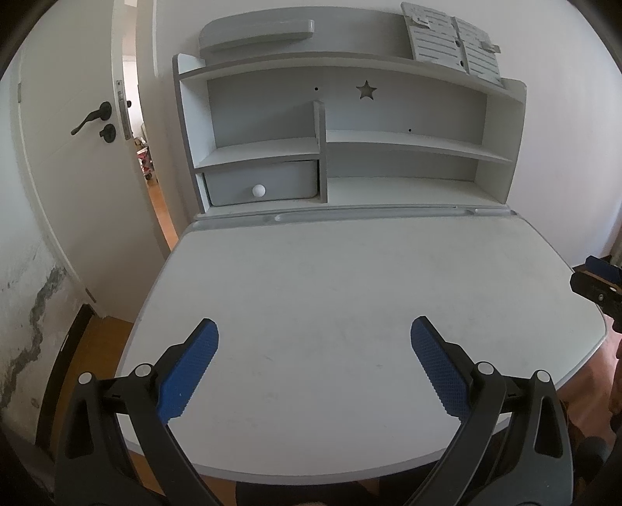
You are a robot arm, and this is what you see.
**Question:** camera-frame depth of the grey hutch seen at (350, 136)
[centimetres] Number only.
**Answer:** 44.0

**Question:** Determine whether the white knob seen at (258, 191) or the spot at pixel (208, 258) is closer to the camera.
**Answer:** spot at pixel (208, 258)

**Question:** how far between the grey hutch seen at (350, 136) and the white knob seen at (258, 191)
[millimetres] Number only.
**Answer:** 215

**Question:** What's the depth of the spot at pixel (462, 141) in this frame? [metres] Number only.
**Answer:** 0.510

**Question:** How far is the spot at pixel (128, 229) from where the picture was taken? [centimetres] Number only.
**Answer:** 56.6

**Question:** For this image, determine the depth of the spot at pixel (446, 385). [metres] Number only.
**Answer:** 0.066

